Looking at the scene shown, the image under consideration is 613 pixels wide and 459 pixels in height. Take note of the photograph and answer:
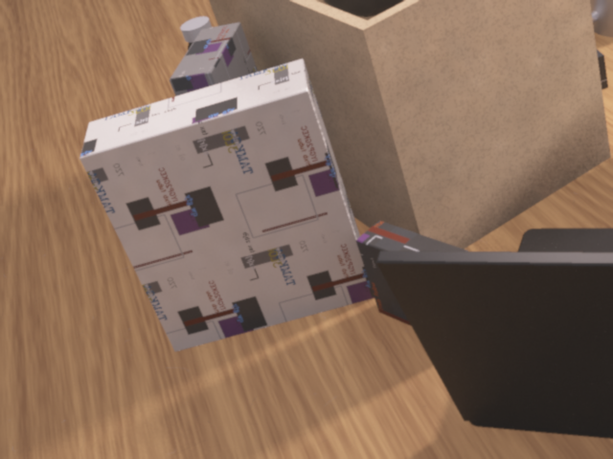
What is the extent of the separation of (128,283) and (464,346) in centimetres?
43.5

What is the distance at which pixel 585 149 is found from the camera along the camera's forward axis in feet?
2.762

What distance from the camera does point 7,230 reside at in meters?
1.074

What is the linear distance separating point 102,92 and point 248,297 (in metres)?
0.621

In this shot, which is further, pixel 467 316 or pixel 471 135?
pixel 471 135

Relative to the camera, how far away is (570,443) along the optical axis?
624 millimetres

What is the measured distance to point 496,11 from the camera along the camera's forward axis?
2.419ft

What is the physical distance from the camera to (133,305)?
88.8cm

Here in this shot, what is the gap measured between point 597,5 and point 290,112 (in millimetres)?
478

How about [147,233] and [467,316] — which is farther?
[147,233]

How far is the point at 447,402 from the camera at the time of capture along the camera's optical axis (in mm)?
683

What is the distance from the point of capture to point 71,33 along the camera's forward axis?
1.542 metres

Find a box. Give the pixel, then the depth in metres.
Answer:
(230, 206), 0.739 metres

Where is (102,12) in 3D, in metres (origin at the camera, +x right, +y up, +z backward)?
(-0.328, 0.350, -1.581)

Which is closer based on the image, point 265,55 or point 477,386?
point 477,386

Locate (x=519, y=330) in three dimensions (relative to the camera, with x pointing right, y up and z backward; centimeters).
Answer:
(11.7, -5.5, -53.8)

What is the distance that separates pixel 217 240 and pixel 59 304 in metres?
0.244

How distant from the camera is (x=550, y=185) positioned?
83.7 centimetres
